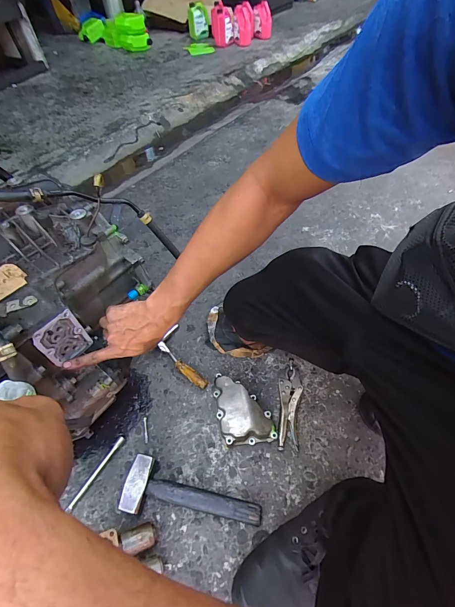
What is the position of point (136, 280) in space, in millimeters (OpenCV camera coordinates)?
(-186, -47, 620)

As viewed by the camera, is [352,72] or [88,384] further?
[88,384]

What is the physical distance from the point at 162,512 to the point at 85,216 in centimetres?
54.4

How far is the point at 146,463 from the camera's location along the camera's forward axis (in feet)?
1.86

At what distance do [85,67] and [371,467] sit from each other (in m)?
2.54

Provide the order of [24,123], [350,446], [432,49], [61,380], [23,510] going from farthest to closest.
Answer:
[24,123] → [350,446] → [61,380] → [432,49] → [23,510]

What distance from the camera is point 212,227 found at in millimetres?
400

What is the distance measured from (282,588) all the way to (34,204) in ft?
2.31

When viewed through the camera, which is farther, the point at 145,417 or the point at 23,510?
the point at 145,417

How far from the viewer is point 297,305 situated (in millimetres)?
542

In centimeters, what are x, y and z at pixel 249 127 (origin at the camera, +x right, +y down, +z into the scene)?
(10.4, -83.8, 143.2)

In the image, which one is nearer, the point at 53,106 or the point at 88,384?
the point at 88,384

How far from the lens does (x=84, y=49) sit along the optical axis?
2.11m

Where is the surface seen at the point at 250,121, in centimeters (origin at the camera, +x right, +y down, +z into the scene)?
(11.4, -89.4, 147.7)

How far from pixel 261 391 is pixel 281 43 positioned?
2644mm

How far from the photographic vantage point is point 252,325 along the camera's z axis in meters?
0.62

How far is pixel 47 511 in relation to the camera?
0.07 metres

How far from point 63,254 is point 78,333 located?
5.25 inches

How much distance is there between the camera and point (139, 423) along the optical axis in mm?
646

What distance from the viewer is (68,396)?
1.626 feet

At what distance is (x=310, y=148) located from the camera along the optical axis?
0.925 feet

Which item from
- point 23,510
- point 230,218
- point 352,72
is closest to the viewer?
point 23,510

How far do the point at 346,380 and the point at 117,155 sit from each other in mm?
1377
